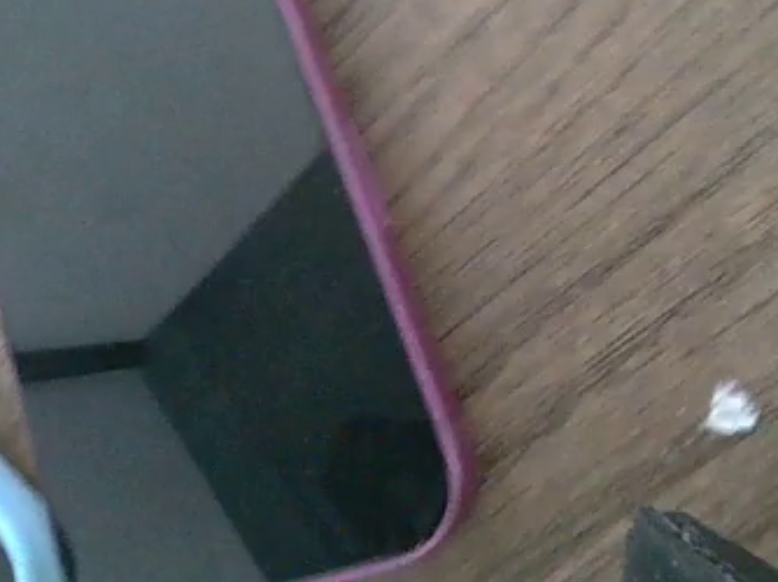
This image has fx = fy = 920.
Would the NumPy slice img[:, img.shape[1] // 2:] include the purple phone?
no

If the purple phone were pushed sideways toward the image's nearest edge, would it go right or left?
left

